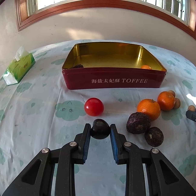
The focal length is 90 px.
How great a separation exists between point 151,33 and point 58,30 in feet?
2.14

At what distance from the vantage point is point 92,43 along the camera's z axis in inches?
10.87

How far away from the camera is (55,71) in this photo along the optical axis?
0.25 m

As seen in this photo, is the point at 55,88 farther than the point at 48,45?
No

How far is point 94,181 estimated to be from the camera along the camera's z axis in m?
0.09

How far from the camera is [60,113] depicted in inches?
6.29

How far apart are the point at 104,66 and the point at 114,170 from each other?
24.6cm

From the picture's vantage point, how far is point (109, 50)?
297 millimetres

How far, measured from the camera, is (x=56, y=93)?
0.19 m

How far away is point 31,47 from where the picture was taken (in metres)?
0.55

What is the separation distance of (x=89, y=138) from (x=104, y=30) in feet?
2.09

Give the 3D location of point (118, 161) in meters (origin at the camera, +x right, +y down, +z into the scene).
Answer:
(0.017, 0.053, 0.063)

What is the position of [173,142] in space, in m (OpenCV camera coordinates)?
(0.138, 0.079, 0.111)

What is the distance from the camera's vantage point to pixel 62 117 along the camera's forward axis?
6.09 inches

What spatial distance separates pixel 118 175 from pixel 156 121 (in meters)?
0.12

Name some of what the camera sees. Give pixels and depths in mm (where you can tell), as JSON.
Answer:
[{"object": "red toffee tin", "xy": [114, 78], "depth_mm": 179}, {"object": "green tissue pack", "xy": [19, 66]}, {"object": "dark purple fruit", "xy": [99, 128], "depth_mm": 108}, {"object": "red tomato", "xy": [94, 106], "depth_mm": 140}]

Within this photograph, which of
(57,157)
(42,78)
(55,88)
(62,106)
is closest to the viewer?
(57,157)

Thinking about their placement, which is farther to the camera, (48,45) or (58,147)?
(48,45)
